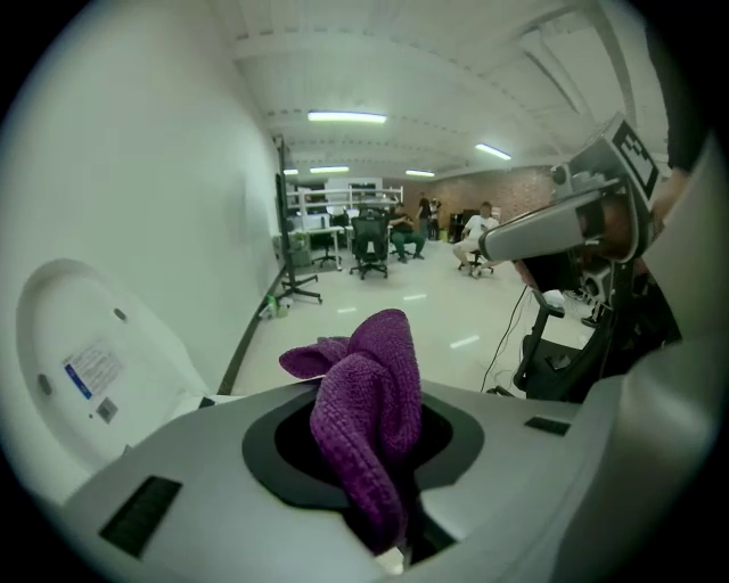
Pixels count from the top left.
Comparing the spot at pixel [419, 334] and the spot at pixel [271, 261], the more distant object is the spot at pixel [271, 261].
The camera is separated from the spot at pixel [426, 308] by 1.90 m.
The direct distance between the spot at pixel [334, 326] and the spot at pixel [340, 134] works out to 4.28 m.
